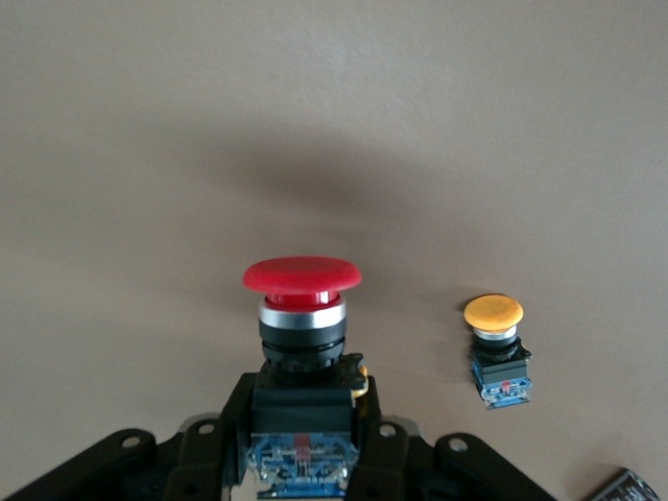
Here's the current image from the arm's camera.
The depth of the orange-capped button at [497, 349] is 0.283 m.
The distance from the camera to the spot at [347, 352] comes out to 0.314 m.
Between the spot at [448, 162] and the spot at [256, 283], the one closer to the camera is the spot at [256, 283].
